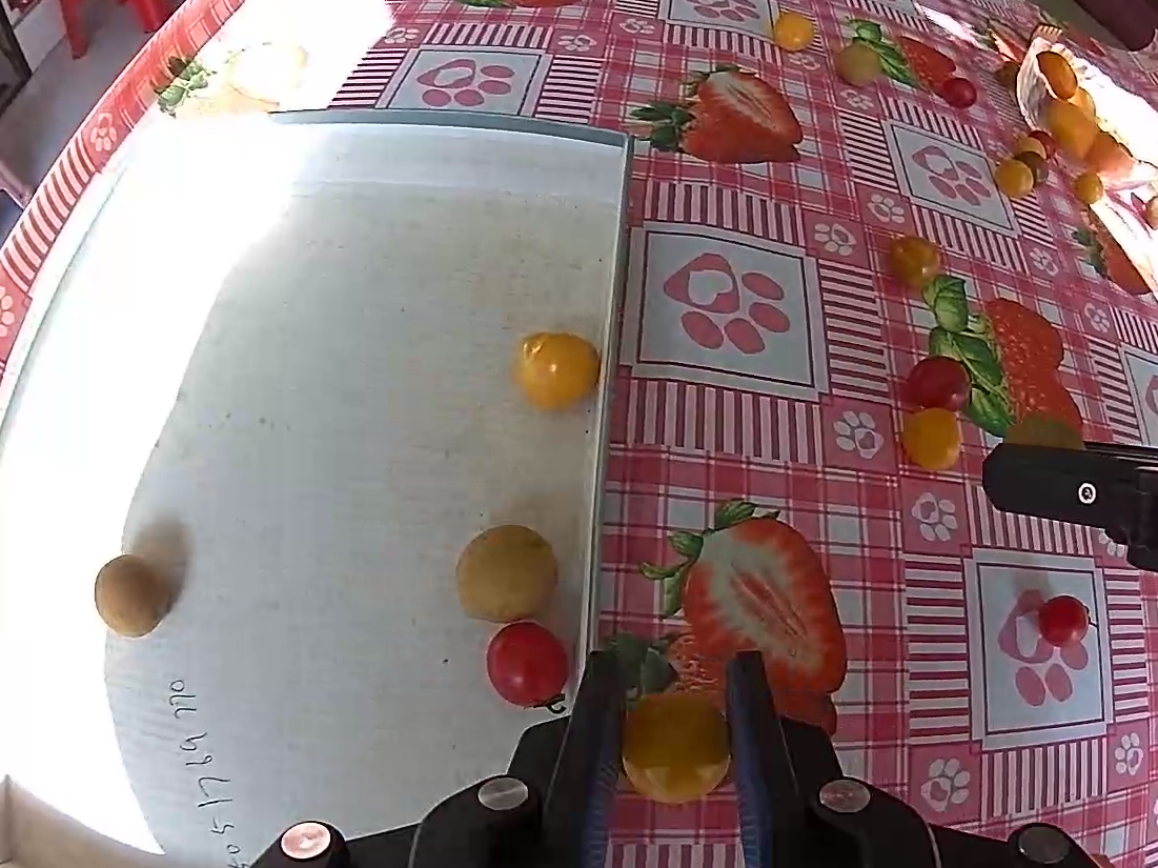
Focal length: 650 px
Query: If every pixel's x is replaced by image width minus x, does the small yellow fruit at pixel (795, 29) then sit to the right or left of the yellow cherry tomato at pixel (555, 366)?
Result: Left
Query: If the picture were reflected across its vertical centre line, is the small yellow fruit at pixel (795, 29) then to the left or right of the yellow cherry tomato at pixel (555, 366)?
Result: Left
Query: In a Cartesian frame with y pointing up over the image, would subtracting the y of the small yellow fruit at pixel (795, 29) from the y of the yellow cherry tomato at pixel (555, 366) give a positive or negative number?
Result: Negative
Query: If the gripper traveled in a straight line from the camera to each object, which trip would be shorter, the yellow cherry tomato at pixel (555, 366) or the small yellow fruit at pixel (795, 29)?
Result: The yellow cherry tomato
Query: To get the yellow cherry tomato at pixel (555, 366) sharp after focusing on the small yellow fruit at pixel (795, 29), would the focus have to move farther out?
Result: No
